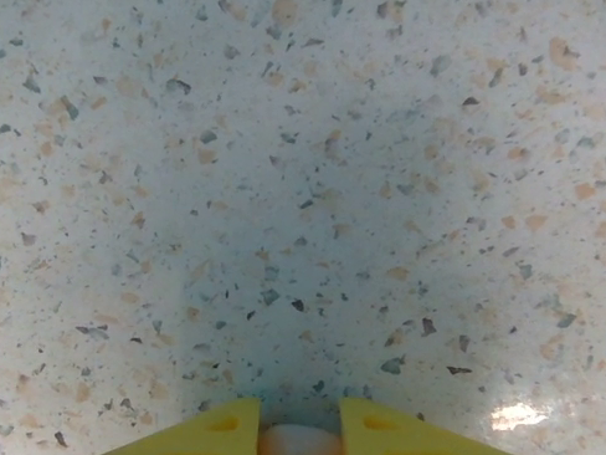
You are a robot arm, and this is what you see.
The camera's distance to point x=288, y=208 comes out to 3.5 inches.
The camera is separated from point x=226, y=21 by 3.4 inches.
The 3D distance between point x=226, y=21 and point x=288, y=208 comes to 1.4 inches.
A straight line from point x=36, y=280 to point x=407, y=167 would be 3.0 inches long.
Along the camera's viewing axis, point x=453, y=294 is 3.5 inches out.
